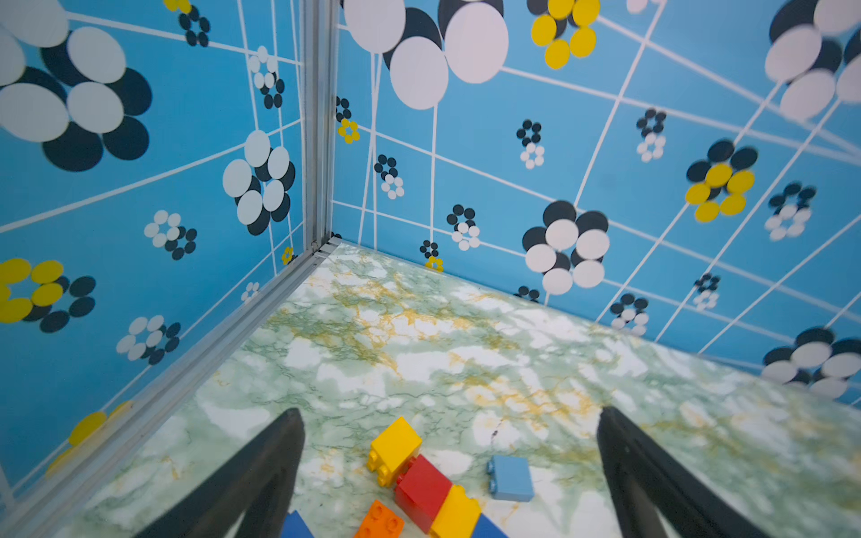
Please work out how wide the pale blue brick at (510, 477) is.
A) 0.09 m B) 0.04 m
Answer: B)
Could you tell me how far apart the red brick at (423, 483) and the yellow brick at (396, 447) really are?
A) 0.06 m B) 0.04 m
Answer: B)
